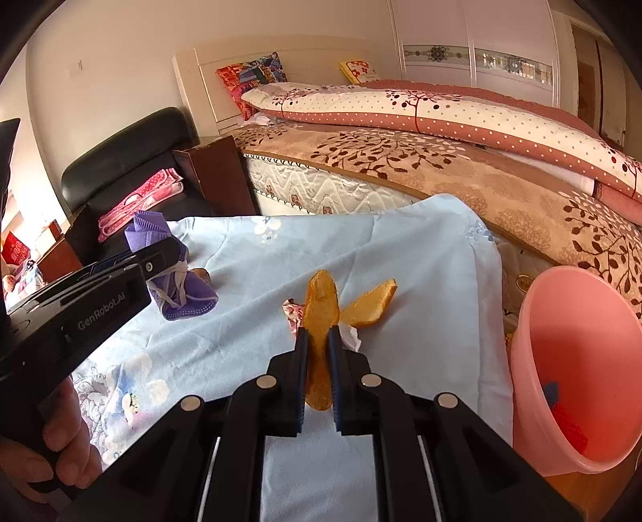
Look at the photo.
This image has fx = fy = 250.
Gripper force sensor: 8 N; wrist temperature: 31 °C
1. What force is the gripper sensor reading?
8 N
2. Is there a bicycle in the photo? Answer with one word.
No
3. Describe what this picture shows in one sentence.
A black gripper reaches over a light blue cloth with yellowish-orange pieces and crumpled items on it, with a pink bin to the right and a bed and black chair behind.
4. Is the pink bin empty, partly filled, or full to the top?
partly filled
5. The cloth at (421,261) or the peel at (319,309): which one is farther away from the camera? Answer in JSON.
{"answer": "cloth"}
